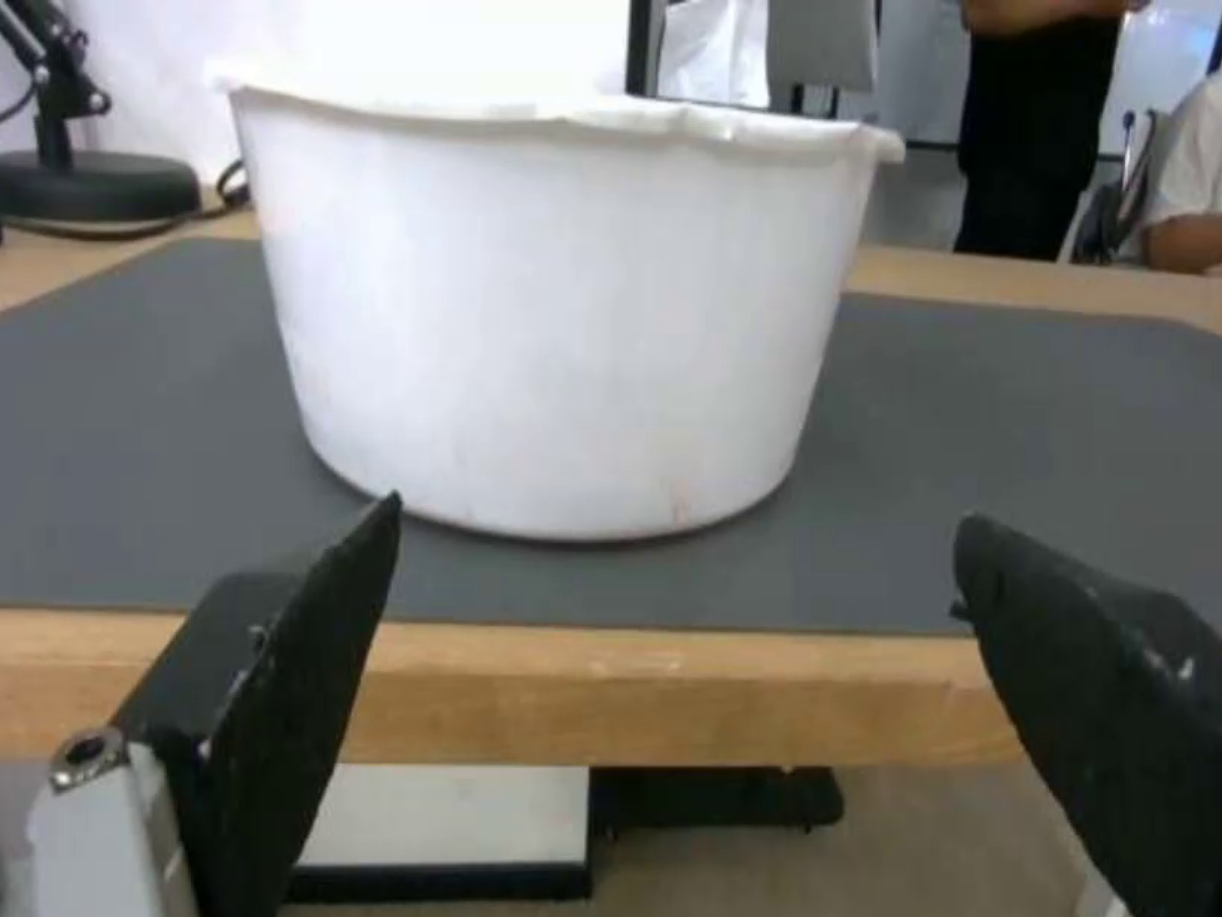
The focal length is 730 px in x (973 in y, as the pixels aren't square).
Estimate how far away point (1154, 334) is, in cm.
54.7
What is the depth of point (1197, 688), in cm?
7.8
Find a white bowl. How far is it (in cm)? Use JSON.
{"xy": [558, 307], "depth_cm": 19.0}
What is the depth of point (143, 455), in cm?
24.9
